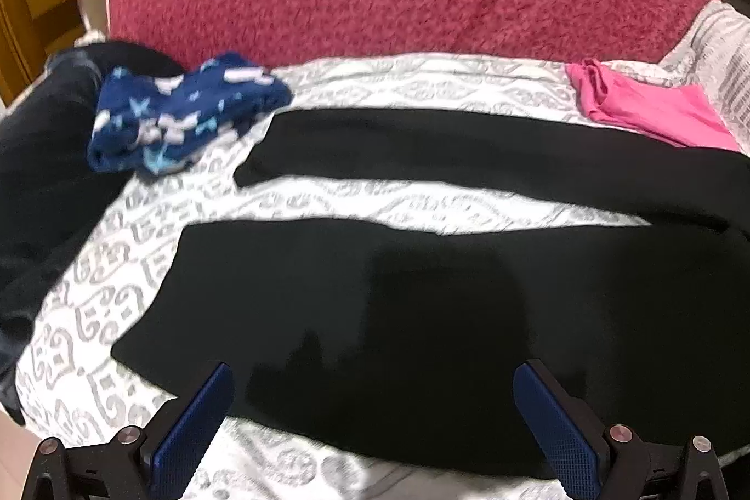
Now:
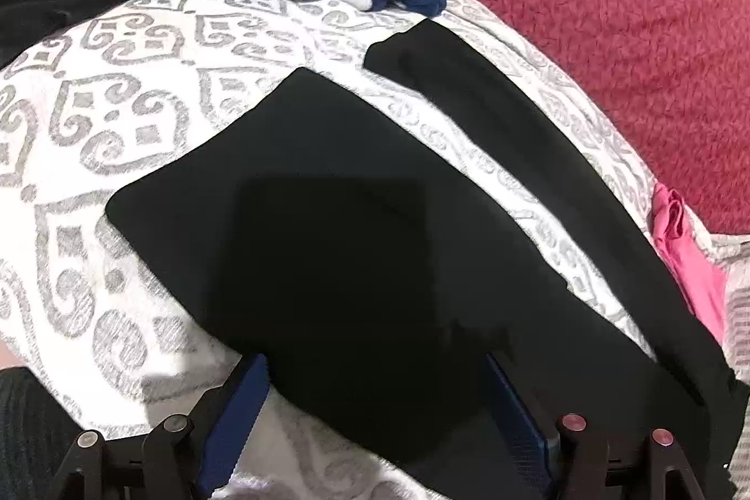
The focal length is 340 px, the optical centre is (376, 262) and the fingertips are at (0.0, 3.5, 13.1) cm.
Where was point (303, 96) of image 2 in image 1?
[193, 244]
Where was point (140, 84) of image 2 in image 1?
[114, 288]
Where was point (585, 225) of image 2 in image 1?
[479, 170]
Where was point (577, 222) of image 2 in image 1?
[469, 173]
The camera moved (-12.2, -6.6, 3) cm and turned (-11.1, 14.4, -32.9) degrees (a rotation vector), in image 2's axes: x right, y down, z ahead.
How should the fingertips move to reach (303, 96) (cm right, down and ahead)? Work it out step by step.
Same point in image 1: (193, 244)
Lens distortion: too large to triangulate
Depth ≈ 17.0 cm
Right of the camera ≈ -4.1 cm
Down from the camera ≈ -9.2 cm
From the fingertips = (right, down, depth) − fingertips = (-4.1, -9.2, 17.0) − (0.0, 3.5, 13.1) = (-4.1, -12.7, 3.9) cm
Between the fingers? no
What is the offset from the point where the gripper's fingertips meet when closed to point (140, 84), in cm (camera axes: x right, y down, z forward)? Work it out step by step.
Same point in image 1: (114, 288)
Lens distortion: too large to triangulate
Depth ≈ 13.9 cm
Right of the camera ≈ -13.6 cm
Down from the camera ≈ -10.2 cm
From the fingertips = (right, down, depth) − fingertips = (-13.6, -10.2, 13.9) − (0.0, 3.5, 13.1) = (-13.6, -13.7, 0.8) cm
Between the fingers? no
